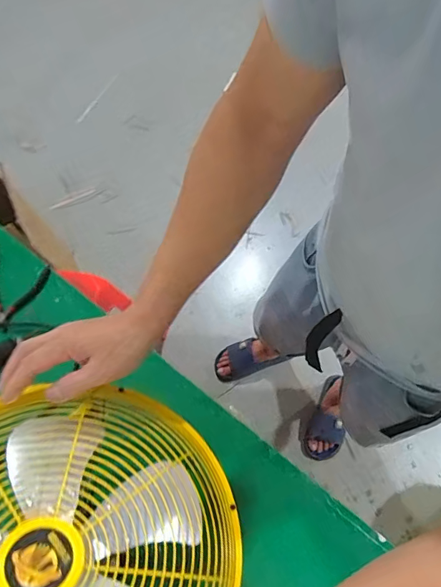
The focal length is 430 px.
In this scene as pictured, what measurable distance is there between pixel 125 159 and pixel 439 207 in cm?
168.1

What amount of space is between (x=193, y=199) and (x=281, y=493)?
0.491m

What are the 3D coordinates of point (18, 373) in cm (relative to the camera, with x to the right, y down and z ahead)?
(-20.3, 8.7, 45.1)

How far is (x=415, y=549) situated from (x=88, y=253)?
152.3 cm

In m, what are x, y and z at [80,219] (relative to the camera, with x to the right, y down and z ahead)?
(-0.509, -0.253, 1.726)

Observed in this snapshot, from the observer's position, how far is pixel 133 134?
6.066 ft

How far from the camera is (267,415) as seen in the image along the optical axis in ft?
4.536

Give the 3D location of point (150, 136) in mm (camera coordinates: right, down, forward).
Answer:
(-263, -602, 1873)

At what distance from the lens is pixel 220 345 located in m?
1.499

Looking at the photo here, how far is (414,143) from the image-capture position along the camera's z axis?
0.264 meters

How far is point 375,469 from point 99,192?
1.439 m

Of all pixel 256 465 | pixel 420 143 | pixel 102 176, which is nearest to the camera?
pixel 420 143

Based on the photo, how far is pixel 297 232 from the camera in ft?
5.258

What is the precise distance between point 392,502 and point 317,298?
94.9 centimetres

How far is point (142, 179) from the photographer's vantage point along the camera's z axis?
1817 millimetres

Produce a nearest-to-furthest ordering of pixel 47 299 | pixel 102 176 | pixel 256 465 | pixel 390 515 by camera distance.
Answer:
pixel 256 465 → pixel 47 299 → pixel 390 515 → pixel 102 176

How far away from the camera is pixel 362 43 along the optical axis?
281 mm

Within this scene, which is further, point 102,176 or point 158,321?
point 102,176

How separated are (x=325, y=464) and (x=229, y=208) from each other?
1.092m

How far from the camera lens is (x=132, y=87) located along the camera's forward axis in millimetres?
1920

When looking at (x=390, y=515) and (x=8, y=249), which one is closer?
(x=8, y=249)

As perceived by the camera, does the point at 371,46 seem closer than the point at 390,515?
Yes

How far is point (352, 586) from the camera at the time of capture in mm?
343
